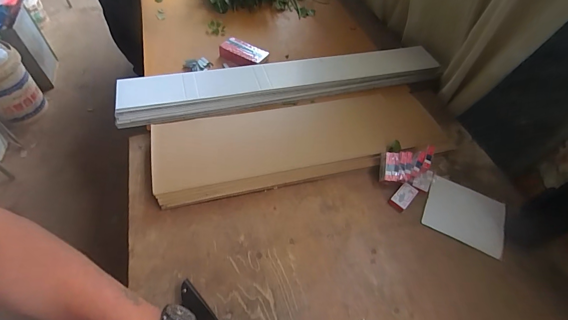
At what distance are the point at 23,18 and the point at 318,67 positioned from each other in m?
1.698

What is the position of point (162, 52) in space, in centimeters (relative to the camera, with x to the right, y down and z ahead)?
(-41.8, -36.8, 103.3)

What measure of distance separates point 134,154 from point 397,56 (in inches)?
32.84

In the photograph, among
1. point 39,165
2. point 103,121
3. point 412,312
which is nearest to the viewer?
point 412,312

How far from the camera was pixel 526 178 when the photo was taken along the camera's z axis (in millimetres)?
739

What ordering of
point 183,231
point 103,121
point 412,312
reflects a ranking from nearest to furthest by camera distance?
point 412,312 < point 183,231 < point 103,121

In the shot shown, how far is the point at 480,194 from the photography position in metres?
0.715

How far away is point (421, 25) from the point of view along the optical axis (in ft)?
3.427

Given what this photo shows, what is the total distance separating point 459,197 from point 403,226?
16.3 cm

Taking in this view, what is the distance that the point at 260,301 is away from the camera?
545 millimetres

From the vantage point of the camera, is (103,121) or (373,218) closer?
(373,218)

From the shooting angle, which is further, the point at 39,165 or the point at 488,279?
the point at 39,165

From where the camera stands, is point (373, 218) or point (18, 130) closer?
point (373, 218)

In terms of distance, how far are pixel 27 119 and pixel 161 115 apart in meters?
1.322

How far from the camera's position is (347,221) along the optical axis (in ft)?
2.135

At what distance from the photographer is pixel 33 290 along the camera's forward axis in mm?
301

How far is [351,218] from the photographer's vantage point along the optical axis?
0.656 metres

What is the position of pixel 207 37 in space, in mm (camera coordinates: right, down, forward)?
(-260, -418, 1024)

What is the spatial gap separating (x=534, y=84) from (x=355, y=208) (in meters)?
0.516

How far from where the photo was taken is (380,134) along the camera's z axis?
0.783m

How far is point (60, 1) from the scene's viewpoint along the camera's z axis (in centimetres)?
220.9

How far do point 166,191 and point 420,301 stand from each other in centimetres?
54.6

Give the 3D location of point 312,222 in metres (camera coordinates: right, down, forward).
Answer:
(0.061, 0.135, 0.646)
